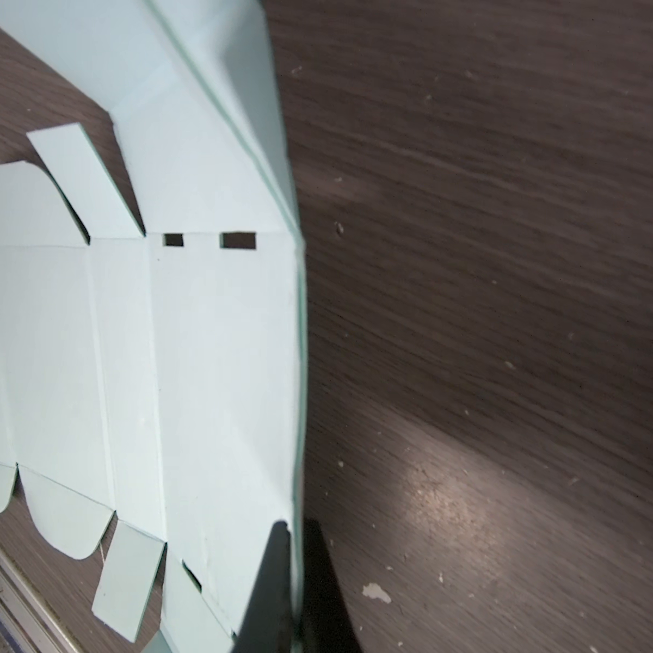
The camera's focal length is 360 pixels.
To get my fingers lined up with the sheet near (x=193, y=368), which way and how far do I move sideways?
A) right 4 cm
B) left 4 cm
Answer: B
Tool tip moves 4 cm along its heading. Still short of the sheet near (x=193, y=368) afterwards?
A) Yes
B) No
Answer: A
